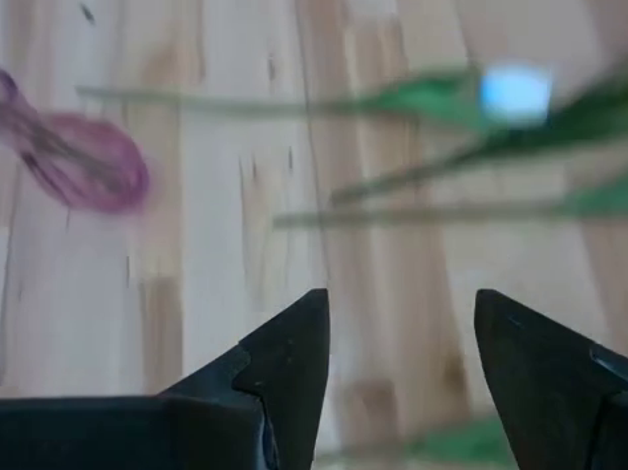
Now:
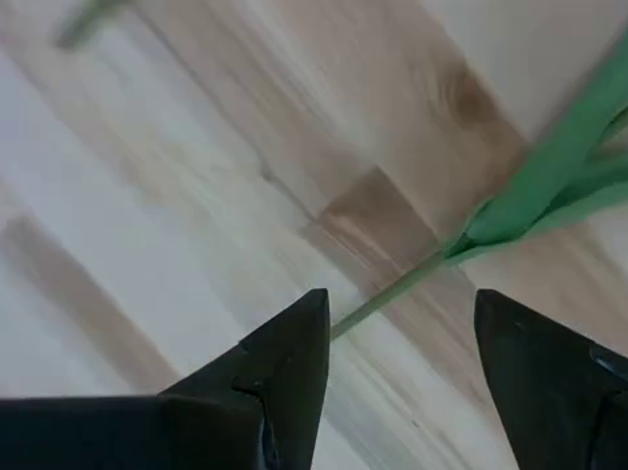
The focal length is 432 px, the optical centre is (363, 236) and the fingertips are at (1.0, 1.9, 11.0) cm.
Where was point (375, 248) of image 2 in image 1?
[366, 425]
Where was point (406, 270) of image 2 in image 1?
[382, 442]
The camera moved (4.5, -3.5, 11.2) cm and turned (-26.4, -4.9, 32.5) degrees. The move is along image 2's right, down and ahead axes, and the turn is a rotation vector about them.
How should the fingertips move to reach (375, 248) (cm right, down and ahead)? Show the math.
In image 1: (366, 425)
Lens distortion: small
Without the rotation = (366, 425) rotated by (26.4, 4.9, -32.5) degrees = (441, 187)
Parallax in x = 441 - 375 = 66 px
Pixels from centre = 441 - 363 = 78 px
Depth = (focal length * move right - pixels from centre * move ahead) / parallax = (432 * 4.5 - 78 * 11.2) / 66 = (1944 - 873.6) / 66 = 1070.4 / 66 = 16.2 cm
Right of the camera = (x - centre x) * depth / focal length = (375 - 363) * 16.2 / 432 = 0.4 cm
Down from the camera = (y - centre y) * depth / focal length = (248 - 236) * 16.2 / 432 = 0.4 cm
From the fingertips = (right, down, depth) - fingertips = (0.4, 0.4, 16.2) - (1.0, 1.9, 11.0) = (-0.6, -1.5, 5.2) cm
Between the fingers? no
